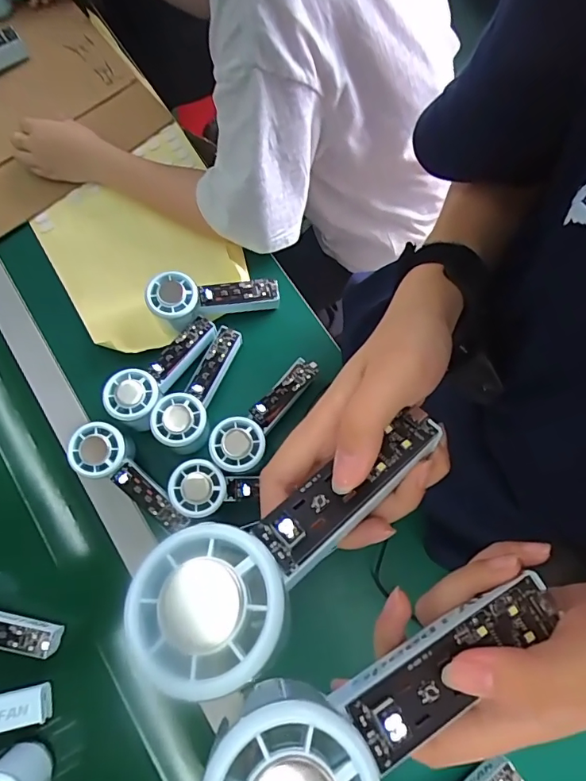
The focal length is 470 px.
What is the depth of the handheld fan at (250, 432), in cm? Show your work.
Edges: (301, 358), (225, 472)
Real size ≈ 15.0 cm
Apparent size = √((301 − 225)² + (472 − 358)²) = 137 px
Distance = focal length × real size / apparent size = 470 × 15.0 / 137 = 51.5 cm
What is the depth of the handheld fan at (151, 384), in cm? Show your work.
Edges: (203, 318), (125, 425)
Real size ≈ 15.1 cm
Apparent size = √((203 − 125)² + (425 − 318)²) = 132 px
Distance = focal length × real size / apparent size = 470 × 15.1 / 132 = 53.8 cm
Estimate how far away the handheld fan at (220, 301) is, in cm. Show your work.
Edges: (144, 296), (278, 307)
Real size ≈ 15.9 cm
Apparent size = √((278 − 144)² + (307 − 296)²) = 134 px
Distance = focal length × real size / apparent size = 470 × 15.9 / 134 = 55.8 cm
